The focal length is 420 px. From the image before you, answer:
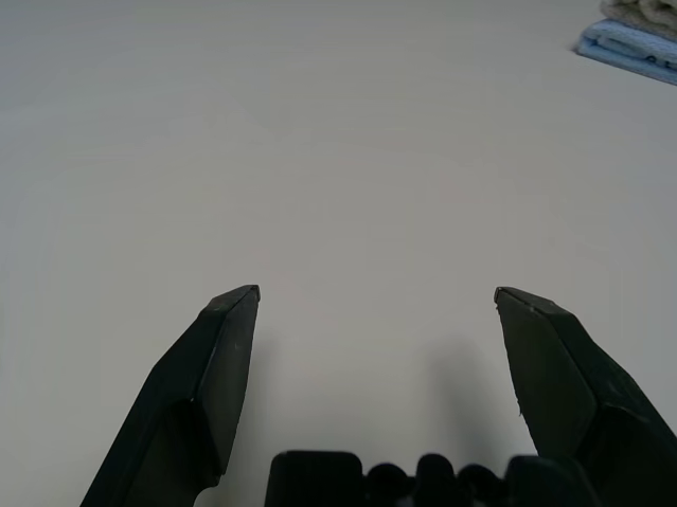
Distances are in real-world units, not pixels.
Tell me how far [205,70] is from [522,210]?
28.3 cm

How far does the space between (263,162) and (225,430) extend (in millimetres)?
205

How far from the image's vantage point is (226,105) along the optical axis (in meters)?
0.317

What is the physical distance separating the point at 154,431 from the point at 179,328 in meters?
0.121

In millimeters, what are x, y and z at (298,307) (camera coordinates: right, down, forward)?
(-19, 25, 195)

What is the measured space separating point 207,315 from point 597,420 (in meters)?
0.082

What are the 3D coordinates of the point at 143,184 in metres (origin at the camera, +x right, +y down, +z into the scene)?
(-0.117, -0.041, 0.250)

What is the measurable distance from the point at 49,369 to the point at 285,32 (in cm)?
38.0

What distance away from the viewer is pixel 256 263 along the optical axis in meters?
0.211

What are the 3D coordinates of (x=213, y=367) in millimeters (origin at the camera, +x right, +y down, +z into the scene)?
(-25, 23, 85)

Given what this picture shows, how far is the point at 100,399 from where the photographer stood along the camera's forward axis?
0.528ft

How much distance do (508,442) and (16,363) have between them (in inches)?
7.77

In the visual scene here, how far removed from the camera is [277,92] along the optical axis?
0.333 meters

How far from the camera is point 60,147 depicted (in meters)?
0.275

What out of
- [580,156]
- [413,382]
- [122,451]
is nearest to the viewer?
[122,451]

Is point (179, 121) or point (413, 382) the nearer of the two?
point (413, 382)

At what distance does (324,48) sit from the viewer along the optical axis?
0.397 metres

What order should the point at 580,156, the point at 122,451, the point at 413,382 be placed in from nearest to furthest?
1. the point at 122,451
2. the point at 413,382
3. the point at 580,156

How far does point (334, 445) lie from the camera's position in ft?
0.507

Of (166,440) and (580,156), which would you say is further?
(580,156)

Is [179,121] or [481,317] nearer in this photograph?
[481,317]

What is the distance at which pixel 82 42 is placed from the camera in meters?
0.397

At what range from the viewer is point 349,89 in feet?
1.117
